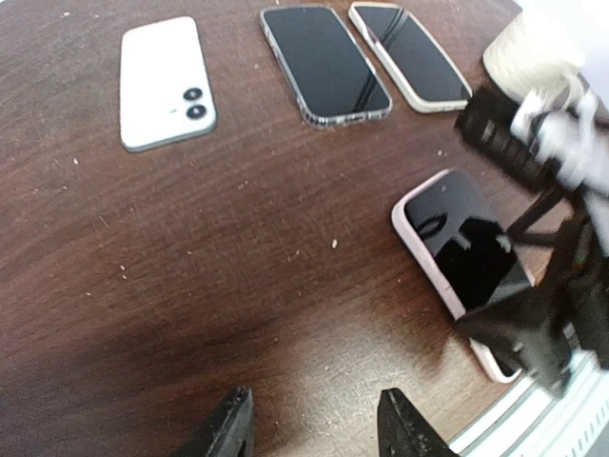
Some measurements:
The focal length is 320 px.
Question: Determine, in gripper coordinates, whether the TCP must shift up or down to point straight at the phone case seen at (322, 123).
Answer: The gripper should go up.

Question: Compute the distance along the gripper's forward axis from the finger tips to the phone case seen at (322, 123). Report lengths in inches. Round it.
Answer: Still 7 inches.

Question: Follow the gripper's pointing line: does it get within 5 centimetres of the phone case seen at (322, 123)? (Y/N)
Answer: N

